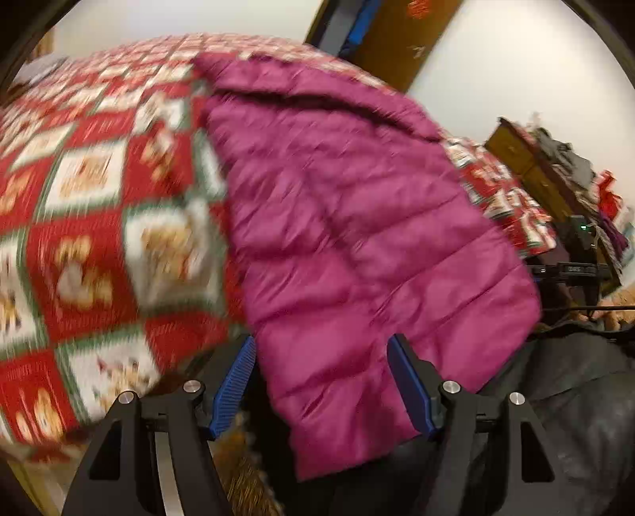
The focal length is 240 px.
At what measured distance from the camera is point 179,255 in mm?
151

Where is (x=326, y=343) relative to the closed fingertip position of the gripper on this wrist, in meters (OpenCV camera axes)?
(0.004, 0.007, 0.011)

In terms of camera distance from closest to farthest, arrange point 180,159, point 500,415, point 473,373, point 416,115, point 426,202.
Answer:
point 500,415 < point 473,373 < point 180,159 < point 426,202 < point 416,115

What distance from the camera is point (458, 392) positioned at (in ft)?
0.22

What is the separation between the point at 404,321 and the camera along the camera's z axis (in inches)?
6.60

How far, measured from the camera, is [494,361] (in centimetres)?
13.5

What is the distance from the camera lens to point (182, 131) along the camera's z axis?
0.18 meters

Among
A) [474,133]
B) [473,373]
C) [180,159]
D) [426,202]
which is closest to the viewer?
[473,373]

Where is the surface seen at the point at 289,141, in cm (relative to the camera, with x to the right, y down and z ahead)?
(-3.0, -13.1, 21.7)

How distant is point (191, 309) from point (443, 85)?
8.526 ft

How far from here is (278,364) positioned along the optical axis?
129mm

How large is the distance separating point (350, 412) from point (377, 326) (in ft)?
0.21

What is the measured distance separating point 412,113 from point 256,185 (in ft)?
1.32

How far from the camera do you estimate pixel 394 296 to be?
7.04 inches

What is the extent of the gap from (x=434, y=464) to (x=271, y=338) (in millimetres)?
113

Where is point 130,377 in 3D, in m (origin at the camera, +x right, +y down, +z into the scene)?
(-0.147, 0.081, 0.134)

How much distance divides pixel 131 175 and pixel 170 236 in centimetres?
7.3

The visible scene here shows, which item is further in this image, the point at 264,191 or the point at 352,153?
the point at 352,153

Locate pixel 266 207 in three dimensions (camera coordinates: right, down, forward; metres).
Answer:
(-0.038, -0.048, 0.171)

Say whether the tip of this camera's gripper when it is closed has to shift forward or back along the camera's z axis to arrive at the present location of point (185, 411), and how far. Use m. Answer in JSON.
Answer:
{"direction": "back", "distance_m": 0.072}

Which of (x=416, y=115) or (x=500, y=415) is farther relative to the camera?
(x=416, y=115)

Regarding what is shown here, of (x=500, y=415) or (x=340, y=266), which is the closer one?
(x=500, y=415)

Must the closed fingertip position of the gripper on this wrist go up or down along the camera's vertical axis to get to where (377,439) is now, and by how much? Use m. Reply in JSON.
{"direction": "down", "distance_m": 0.059}

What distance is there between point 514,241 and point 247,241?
17.27 inches

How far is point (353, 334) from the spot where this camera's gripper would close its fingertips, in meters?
0.03

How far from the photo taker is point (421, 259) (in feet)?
0.64

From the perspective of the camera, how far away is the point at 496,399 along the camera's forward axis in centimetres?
6.2
